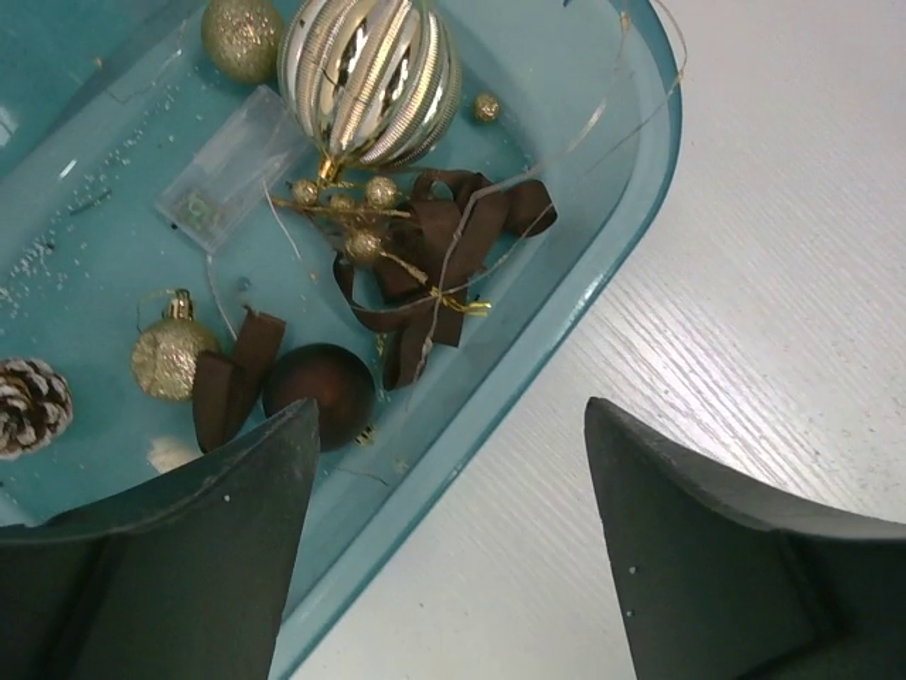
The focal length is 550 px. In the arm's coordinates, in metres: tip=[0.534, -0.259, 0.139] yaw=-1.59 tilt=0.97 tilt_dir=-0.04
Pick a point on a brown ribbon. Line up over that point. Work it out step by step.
Brown ribbon: pixel (439, 248)
Going straight down, the gripper lands at: (449, 407)
Error right in the image ≈ -0.003 m
Error up in the image ≈ 0.067 m
Image right, in the arm's axes = (cos(yaw), sin(yaw)) = (cos(-1.59), sin(-1.59)) = (-0.019, -1.000)
Image up, in the arm's axes = (-sin(yaw), cos(yaw)) = (1.000, -0.019)
Move = error right × image right + error up × image up = -0.003 × (-0.019, -1.000) + 0.067 × (1.000, -0.019) = (0.067, 0.002) m
Goal = tip + move = (0.534, -0.259) + (0.067, 0.002) = (0.601, -0.257) m
Distance to move = √(0.067² + 0.002²) = 0.067 m
Lined up to begin with (within 0.02 m)? 0.067 ≥ 0.02, so no
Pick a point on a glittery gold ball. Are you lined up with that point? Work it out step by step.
Glittery gold ball: pixel (170, 357)
Going straight down, the gripper lands at: (449, 407)
Error right in the image ≈ -0.120 m
Error up in the image ≈ 0.021 m
Image right, in the arm's axes = (cos(yaw), sin(yaw)) = (cos(-1.59), sin(-1.59)) = (-0.019, -1.000)
Image up, in the arm's axes = (-sin(yaw), cos(yaw)) = (1.000, -0.019)
Move = error right × image right + error up × image up = -0.120 × (-0.019, -1.000) + 0.021 × (1.000, -0.019) = (0.023, 0.120) m
Goal = tip + move = (0.534, -0.259) + (0.023, 0.120) = (0.557, -0.139) m
Distance to move = √(0.023² + 0.120²) = 0.122 m
Lined up (within 0.02 m)? 0.122 ≥ 0.02, so no
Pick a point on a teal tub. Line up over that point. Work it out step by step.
Teal tub: pixel (644, 170)
Going straight down, the gripper lands at: (449, 407)
Error right in the image ≈ 0.069 m
Error up in the image ≈ 0.082 m
Image right, in the arm's axes = (cos(yaw), sin(yaw)) = (cos(-1.59), sin(-1.59)) = (-0.019, -1.000)
Image up, in the arm's axes = (-sin(yaw), cos(yaw)) = (1.000, -0.019)
Move = error right × image right + error up × image up = 0.069 × (-0.019, -1.000) + 0.082 × (1.000, -0.019) = (0.081, -0.071) m
Goal = tip + move = (0.534, -0.259) + (0.081, -0.071) = (0.615, -0.330) m
Distance to move = √(0.081² + (-0.071)²) = 0.108 m
Lined up to begin with (within 0.02 m)? 0.108 ≥ 0.02, so no
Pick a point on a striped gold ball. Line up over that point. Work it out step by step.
Striped gold ball: pixel (371, 74)
Going straight down, the gripper lands at: (449, 407)
Error right in the image ≈ -0.028 m
Error up in the image ≈ 0.125 m
Image right, in the arm's axes = (cos(yaw), sin(yaw)) = (cos(-1.59), sin(-1.59)) = (-0.019, -1.000)
Image up, in the arm's axes = (-sin(yaw), cos(yaw)) = (1.000, -0.019)
Move = error right × image right + error up × image up = -0.028 × (-0.019, -1.000) + 0.125 × (1.000, -0.019) = (0.126, 0.026) m
Goal = tip + move = (0.534, -0.259) + (0.126, 0.026) = (0.660, -0.233) m
Distance to move = √(0.126² + 0.026²) = 0.129 m
Lined up to begin with (within 0.02 m)? 0.129 ≥ 0.02, so no
